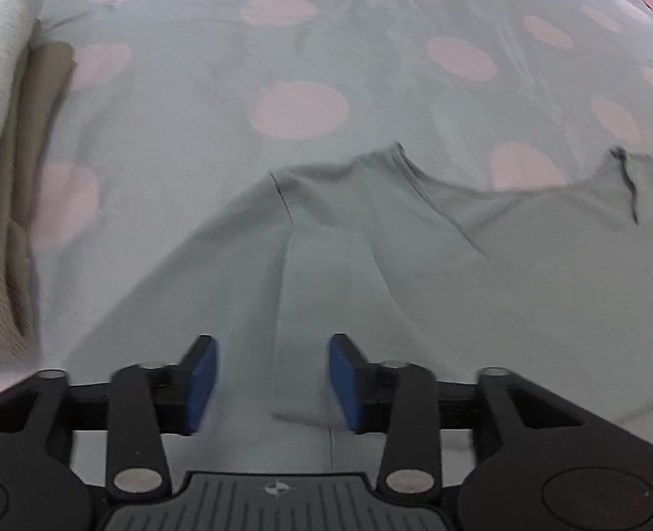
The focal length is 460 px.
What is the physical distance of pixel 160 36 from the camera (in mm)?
344

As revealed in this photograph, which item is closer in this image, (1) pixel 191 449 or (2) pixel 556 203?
(1) pixel 191 449

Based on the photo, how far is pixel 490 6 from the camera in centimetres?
46.1

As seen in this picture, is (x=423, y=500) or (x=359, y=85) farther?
(x=359, y=85)

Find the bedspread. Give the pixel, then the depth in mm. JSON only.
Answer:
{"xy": [298, 26], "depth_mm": 372}

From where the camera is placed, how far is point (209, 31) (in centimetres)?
35.4

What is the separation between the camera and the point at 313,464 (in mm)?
185

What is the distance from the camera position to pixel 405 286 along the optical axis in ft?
0.785

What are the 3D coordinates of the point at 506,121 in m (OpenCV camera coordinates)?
(0.147, -0.112, 0.340)

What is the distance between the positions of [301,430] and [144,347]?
0.271ft

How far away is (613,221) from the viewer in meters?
0.299

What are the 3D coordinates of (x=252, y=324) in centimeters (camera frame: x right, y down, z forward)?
(-3.5, 2.8, 21.6)

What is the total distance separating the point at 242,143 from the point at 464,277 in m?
0.159

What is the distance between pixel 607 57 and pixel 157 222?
0.543 metres

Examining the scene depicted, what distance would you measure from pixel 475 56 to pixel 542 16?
0.198 metres

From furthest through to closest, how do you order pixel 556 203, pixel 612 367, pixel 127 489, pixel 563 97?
pixel 563 97
pixel 556 203
pixel 612 367
pixel 127 489

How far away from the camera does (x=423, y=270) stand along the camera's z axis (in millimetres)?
247

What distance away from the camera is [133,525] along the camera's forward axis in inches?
1.97
